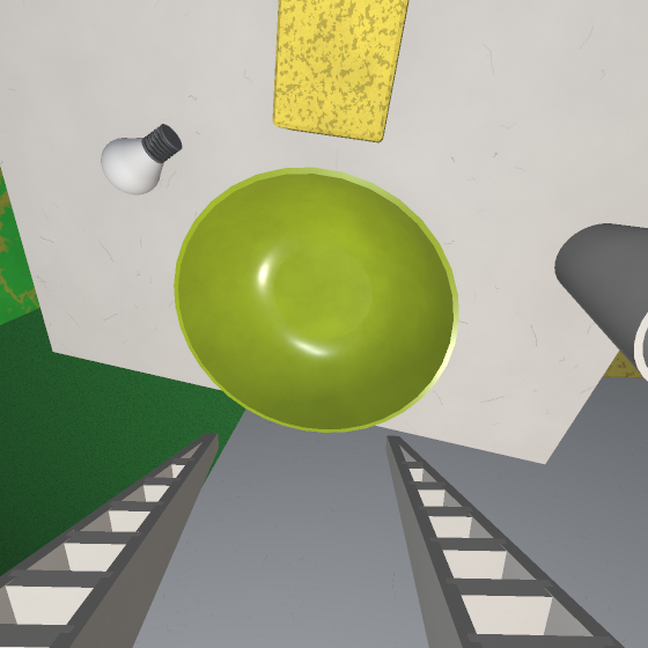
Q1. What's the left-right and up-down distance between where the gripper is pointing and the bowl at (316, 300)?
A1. right by 0.1 centimetres, up by 3.1 centimetres

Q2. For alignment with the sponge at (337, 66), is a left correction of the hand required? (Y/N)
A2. N

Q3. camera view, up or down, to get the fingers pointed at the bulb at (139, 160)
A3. up

